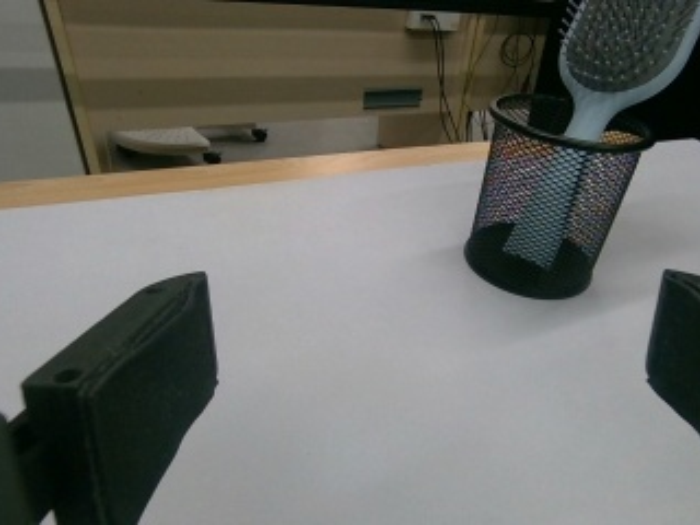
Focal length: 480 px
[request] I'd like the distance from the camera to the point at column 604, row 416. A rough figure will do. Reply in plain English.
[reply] From the lens, the point at column 604, row 416 is about 0.21 m away.
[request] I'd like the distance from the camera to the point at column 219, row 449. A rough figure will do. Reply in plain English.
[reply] From the lens, the point at column 219, row 449 is about 0.19 m away.
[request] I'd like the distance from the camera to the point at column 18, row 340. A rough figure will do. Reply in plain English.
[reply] From the lens, the point at column 18, row 340 is about 0.23 m away.
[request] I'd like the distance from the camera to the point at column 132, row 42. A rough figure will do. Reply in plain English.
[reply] From the lens, the point at column 132, row 42 is about 1.19 m away.
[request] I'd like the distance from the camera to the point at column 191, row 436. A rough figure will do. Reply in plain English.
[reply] From the lens, the point at column 191, row 436 is about 0.19 m away.
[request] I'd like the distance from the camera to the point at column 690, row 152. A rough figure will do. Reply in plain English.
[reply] From the lens, the point at column 690, row 152 is about 0.53 m away.
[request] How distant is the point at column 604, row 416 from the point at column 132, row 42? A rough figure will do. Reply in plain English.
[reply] A straight line from the point at column 132, row 42 to the point at column 604, row 416 would be 1.33 m long.
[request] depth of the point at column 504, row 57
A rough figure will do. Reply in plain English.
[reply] From the lens, the point at column 504, row 57 is about 1.58 m away.
